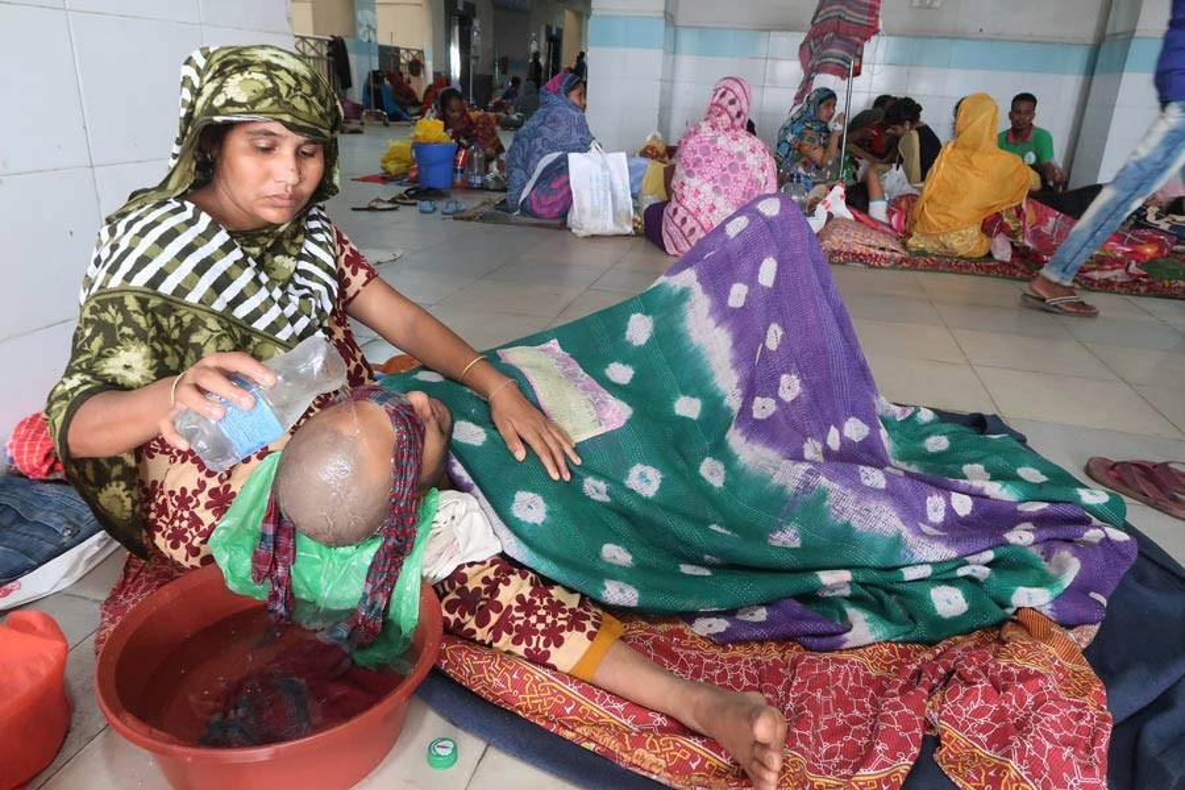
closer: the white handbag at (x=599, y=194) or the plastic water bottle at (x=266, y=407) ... the plastic water bottle
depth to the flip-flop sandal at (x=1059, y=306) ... 3.03m
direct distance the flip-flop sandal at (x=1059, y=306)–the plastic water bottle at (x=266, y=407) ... 2.44m
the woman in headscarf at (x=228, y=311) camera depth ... 1.52m
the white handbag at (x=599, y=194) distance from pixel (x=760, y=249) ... 2.09m
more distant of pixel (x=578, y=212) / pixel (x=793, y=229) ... pixel (x=578, y=212)
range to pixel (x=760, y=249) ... 1.79m
